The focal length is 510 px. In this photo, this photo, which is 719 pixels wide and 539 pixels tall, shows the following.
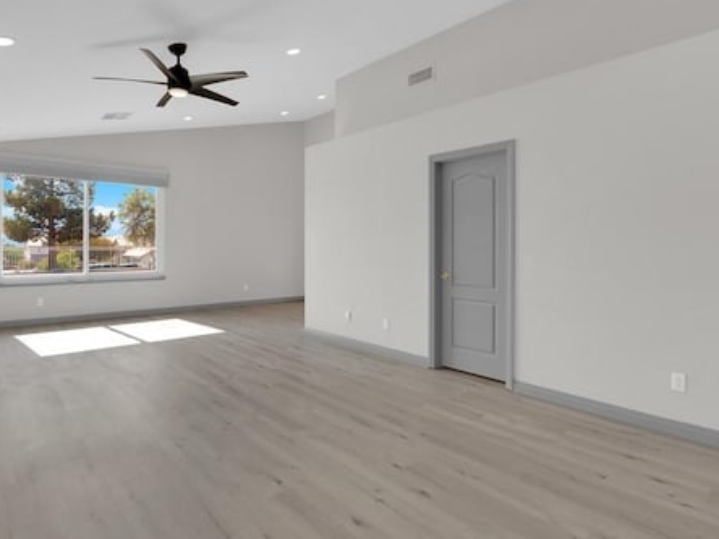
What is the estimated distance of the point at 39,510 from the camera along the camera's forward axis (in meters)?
2.37

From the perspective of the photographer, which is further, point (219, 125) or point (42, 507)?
point (219, 125)

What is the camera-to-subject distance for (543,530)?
2.40m

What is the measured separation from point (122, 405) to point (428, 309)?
3023 millimetres

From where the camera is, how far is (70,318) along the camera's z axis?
780 cm

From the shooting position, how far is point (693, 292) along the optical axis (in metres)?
3.56

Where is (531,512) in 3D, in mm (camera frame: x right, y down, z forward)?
(810, 1151, 2555)

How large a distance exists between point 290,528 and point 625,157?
11.0ft

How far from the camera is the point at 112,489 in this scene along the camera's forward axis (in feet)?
8.56

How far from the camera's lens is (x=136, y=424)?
11.6 ft

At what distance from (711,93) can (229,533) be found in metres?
3.83

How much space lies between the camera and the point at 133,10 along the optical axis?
11.2 feet

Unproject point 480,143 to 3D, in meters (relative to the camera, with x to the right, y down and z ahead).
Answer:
(1.11, -1.18, 4.81)

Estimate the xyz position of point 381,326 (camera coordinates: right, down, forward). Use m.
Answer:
(0.23, 0.64, 5.94)

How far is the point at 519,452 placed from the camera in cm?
329

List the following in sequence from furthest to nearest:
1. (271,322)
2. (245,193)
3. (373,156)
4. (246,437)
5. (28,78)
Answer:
1. (245,193)
2. (271,322)
3. (373,156)
4. (28,78)
5. (246,437)

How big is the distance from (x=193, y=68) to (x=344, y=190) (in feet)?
7.35

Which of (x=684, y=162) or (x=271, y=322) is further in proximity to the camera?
(x=271, y=322)

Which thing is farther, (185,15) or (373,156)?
(373,156)

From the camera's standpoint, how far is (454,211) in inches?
205

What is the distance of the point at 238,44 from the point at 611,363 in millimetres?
4120

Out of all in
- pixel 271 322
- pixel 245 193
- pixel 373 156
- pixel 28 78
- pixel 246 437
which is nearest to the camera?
pixel 246 437

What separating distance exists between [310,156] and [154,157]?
3461mm
